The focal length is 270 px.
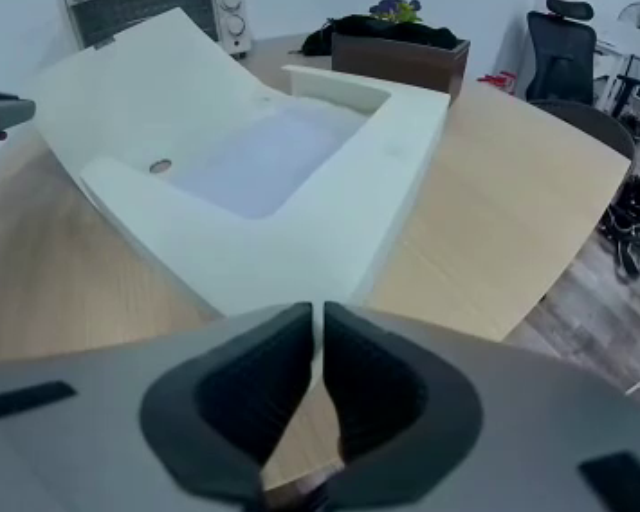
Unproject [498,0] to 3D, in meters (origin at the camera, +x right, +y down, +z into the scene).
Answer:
(1.081, -1.375, 0.944)

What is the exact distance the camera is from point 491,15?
1.01m

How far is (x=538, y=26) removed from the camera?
97.6 centimetres

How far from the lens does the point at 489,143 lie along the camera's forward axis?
11.60 inches

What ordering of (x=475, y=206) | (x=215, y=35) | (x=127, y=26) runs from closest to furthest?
(x=475, y=206), (x=127, y=26), (x=215, y=35)

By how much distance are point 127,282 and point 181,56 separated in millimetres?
352

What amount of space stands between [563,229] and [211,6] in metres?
0.74

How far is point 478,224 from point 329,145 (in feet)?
0.59

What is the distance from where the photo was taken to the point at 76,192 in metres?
0.26

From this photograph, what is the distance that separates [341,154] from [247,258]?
4.03 inches

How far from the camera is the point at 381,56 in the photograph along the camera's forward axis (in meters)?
0.31

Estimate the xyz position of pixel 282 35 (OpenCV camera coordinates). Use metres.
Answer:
(-0.135, -0.755, 0.731)

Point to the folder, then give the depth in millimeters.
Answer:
(264, 201), 241 millimeters

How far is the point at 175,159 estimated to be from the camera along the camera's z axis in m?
0.28

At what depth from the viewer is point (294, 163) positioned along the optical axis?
0.27 meters

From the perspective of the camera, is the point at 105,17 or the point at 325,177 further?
the point at 105,17

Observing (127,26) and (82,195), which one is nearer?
(82,195)

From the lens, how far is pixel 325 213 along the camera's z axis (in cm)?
15.4
